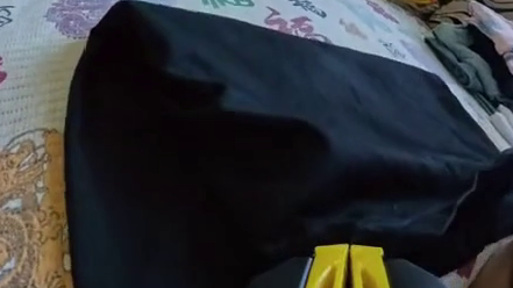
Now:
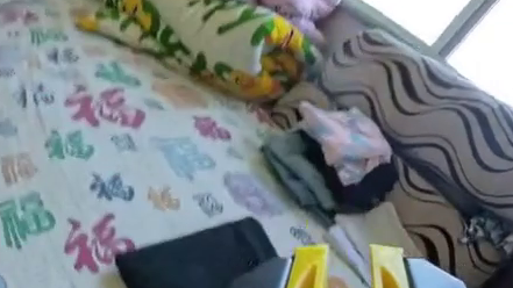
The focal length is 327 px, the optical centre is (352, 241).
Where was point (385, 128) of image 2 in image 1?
out of view
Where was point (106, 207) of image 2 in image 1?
[303, 12]
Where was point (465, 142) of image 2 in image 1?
out of view
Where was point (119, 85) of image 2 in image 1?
out of view
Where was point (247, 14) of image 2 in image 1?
out of view
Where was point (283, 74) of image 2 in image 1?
out of view
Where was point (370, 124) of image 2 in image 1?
out of view
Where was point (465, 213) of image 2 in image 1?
out of view
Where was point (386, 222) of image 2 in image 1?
out of view
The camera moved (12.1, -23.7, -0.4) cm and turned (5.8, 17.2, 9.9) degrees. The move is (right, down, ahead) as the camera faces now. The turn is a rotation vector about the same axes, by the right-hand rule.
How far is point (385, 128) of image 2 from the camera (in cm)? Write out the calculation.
Same point in image 1: out of view, so can't triangulate
Depth ≈ 100.1 cm
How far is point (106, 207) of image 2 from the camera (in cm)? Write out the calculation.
Same point in image 1: (303, 12)
Lens distortion: too large to triangulate
Depth ≈ 43.5 cm
